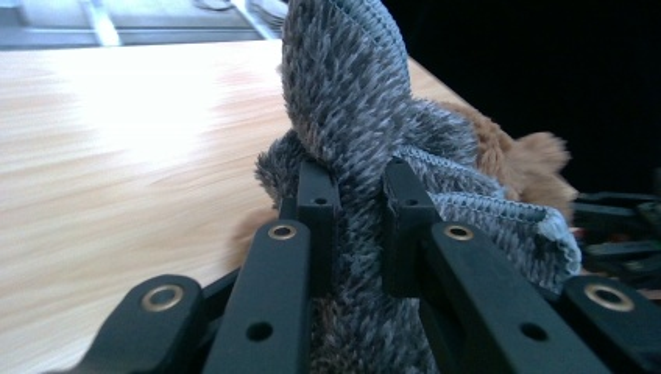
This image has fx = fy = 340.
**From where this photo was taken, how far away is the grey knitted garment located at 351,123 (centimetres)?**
The depth is 10.0 cm.

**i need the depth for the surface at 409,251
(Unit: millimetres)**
86 mm, roughly.

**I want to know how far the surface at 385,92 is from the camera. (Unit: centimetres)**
Depth: 10.0 cm.

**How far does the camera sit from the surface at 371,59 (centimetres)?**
I'd say 9.8 cm.

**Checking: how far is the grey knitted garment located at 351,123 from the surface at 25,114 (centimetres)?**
Close to 32.8 cm.

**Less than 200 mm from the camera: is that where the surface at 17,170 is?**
no

